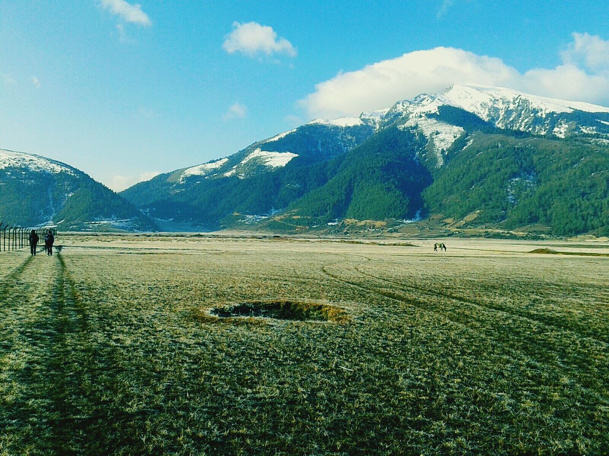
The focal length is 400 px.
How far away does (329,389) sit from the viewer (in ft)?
30.0

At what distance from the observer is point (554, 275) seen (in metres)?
35.3

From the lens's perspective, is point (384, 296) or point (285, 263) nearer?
point (384, 296)

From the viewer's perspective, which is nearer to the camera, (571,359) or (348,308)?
(571,359)

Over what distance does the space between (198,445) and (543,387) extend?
312 inches

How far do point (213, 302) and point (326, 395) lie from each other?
38.8 ft

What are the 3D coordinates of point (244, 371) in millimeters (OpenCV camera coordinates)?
(-1521, 3653, 10148)

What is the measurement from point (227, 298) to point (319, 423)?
45.4ft

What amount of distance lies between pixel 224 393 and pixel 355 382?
10.2 feet

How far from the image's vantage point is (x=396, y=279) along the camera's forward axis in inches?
1196

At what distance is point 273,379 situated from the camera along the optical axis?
31.7 feet

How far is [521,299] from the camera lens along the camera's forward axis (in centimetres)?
2239

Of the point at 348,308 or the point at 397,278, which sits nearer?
the point at 348,308

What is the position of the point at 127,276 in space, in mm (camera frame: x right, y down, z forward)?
(-12469, 3440, 28109)

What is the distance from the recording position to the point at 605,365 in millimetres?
11328

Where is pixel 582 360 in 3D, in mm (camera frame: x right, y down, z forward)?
(8097, 3872, 11602)

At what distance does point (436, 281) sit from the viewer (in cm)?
2917

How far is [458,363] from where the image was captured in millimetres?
11102

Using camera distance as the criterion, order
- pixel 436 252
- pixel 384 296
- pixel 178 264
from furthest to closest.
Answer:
pixel 436 252 → pixel 178 264 → pixel 384 296

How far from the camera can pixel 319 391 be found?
8.98 m

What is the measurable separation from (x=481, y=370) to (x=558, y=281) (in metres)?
25.7

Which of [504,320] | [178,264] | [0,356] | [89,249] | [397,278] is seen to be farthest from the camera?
[89,249]

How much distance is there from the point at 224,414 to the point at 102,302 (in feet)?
43.4
